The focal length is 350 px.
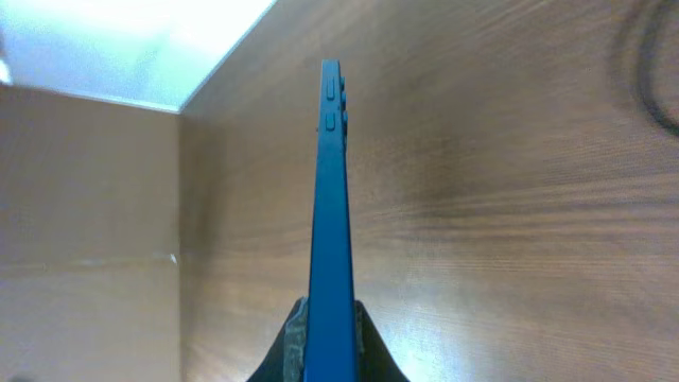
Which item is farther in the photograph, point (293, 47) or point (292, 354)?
point (293, 47)

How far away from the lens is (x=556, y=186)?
0.243m

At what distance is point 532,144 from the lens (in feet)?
0.843

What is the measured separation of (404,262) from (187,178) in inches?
28.74

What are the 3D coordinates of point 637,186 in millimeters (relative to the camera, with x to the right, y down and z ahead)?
(184, -2, 209)

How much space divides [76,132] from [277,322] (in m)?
0.720

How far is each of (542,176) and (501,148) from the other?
0.128 feet

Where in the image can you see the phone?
(331, 202)

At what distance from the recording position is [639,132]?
0.209 metres

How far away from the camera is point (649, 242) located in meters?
0.204

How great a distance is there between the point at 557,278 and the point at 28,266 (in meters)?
0.979

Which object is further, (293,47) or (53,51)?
(53,51)

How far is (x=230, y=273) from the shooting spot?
66.4cm

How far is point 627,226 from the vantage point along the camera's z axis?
0.695 ft

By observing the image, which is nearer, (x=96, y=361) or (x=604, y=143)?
(x=604, y=143)

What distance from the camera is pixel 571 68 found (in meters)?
0.239

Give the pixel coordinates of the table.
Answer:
(488, 233)

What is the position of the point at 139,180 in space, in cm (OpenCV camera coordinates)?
(-52.0, -2.5, 90.3)

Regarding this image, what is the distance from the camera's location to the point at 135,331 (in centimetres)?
84.7
